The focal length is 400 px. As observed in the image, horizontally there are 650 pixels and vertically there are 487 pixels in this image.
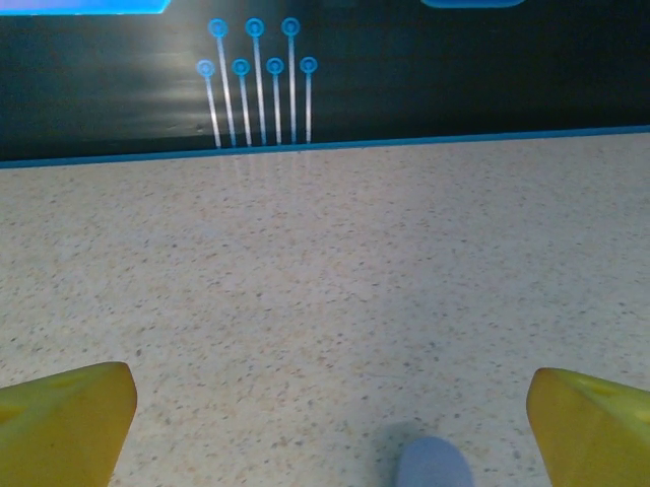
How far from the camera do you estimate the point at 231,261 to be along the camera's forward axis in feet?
1.125

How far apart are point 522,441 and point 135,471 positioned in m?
0.234

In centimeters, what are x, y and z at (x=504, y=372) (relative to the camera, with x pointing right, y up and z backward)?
(12.7, -9.2, -27.7)

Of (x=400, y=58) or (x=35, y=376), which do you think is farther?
(x=400, y=58)

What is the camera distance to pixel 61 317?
0.298m

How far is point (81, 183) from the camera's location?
0.414 meters

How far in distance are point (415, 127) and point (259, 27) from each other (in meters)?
0.229

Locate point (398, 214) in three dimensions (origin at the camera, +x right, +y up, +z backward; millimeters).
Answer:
(73, 28, -393)

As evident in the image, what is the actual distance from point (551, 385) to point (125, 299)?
0.308 m

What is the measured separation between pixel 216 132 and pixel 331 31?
0.174 metres

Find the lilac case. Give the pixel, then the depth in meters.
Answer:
(435, 467), 0.214 meters

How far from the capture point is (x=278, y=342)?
289mm

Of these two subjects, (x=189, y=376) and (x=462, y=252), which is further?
(x=462, y=252)

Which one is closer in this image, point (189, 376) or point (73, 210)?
point (189, 376)

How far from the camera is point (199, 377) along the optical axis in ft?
0.879

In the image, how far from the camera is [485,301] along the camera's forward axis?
320 millimetres

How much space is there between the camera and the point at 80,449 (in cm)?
7.4

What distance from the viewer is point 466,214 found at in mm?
396
